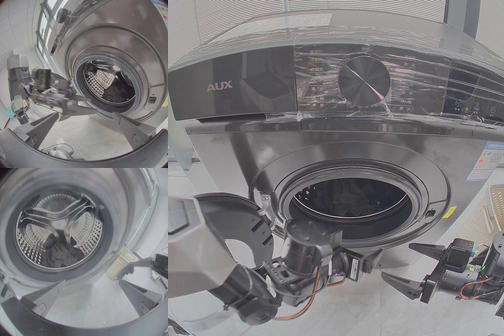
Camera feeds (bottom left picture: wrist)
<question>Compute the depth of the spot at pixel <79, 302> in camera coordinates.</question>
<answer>The camera is 38.6cm from the spot at pixel <79, 302>.</answer>
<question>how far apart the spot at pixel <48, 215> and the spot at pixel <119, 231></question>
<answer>My estimate is 35.0cm.</answer>
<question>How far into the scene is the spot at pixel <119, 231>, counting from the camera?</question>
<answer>Somewhere near 14.6cm.</answer>
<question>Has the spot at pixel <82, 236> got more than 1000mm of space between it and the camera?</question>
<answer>No.</answer>
